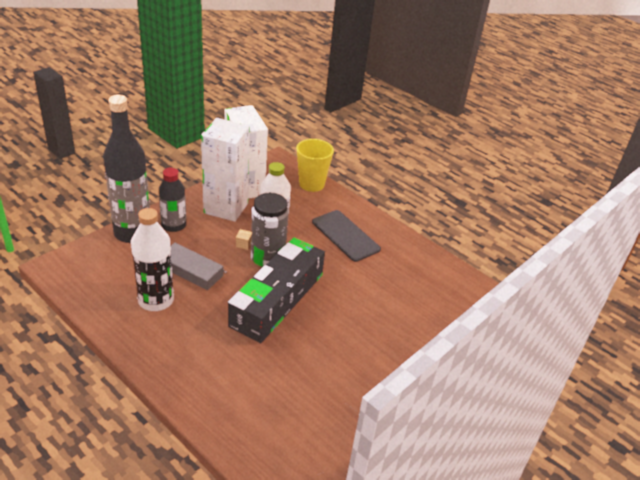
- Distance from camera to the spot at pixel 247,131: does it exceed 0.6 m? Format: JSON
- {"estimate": true}
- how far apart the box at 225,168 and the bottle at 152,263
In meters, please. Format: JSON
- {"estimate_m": 0.29}
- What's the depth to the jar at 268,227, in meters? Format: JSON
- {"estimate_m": 1.30}
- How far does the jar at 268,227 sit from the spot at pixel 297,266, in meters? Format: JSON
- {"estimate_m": 0.09}
